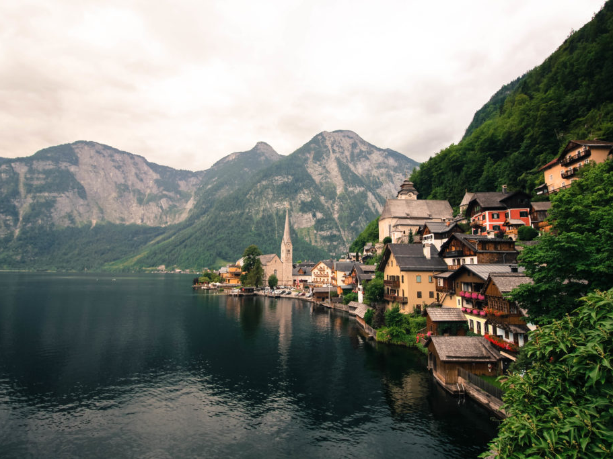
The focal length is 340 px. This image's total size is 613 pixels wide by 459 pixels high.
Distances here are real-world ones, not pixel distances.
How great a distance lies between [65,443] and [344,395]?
2455cm

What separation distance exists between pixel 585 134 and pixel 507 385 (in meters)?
81.0

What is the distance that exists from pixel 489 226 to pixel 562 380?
68036mm

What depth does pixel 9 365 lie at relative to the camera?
150ft

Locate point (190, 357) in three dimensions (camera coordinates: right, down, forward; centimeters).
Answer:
(-1724, 1919, 5059)

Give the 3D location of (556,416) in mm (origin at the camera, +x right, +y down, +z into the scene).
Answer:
(7483, 5585, 9983)

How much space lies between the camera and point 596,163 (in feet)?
178

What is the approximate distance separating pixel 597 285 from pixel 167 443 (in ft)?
116

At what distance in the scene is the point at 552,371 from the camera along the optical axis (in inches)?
421

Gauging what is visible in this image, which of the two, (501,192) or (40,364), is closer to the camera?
(40,364)

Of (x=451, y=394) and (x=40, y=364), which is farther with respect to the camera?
(x=40, y=364)

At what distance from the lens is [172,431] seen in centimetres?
2853

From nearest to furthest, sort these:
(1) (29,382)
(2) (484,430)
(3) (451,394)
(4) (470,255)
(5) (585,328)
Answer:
(5) (585,328) → (2) (484,430) → (3) (451,394) → (1) (29,382) → (4) (470,255)

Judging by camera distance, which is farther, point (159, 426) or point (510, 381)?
point (159, 426)

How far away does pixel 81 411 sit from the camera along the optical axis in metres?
32.1

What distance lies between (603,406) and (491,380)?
91.4ft

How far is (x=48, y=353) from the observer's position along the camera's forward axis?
51563 mm

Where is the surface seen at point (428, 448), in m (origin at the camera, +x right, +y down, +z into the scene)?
(9.12, 16.29, 24.94)

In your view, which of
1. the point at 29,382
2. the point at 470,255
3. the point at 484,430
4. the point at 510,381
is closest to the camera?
the point at 510,381

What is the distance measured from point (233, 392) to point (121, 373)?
1660 cm

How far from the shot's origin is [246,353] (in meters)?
52.9

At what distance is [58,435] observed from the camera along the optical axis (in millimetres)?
27918

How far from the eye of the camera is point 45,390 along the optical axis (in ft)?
122
